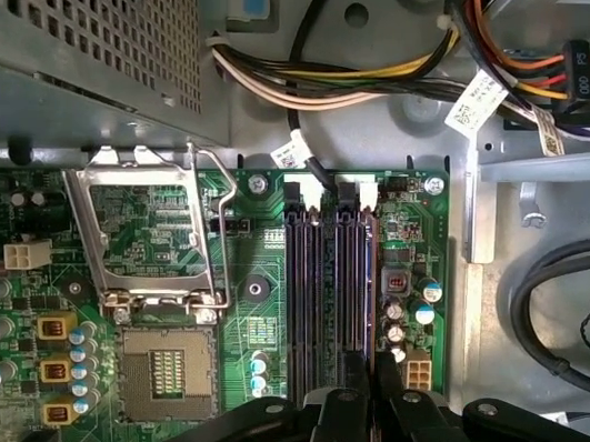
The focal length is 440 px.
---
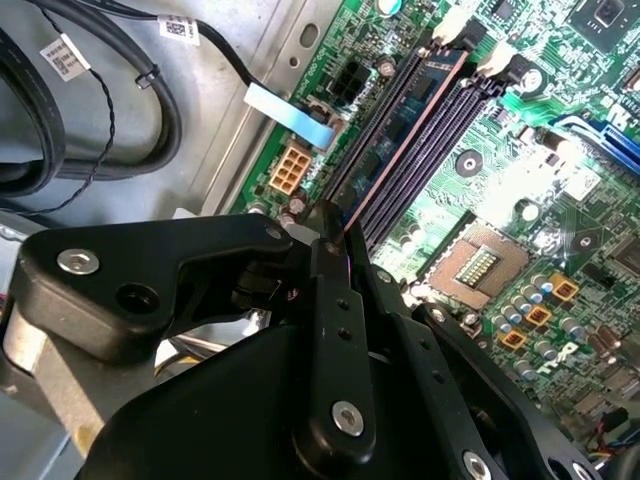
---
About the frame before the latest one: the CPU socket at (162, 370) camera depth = 185 millimetres
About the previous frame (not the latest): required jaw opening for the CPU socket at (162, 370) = 40 millimetres
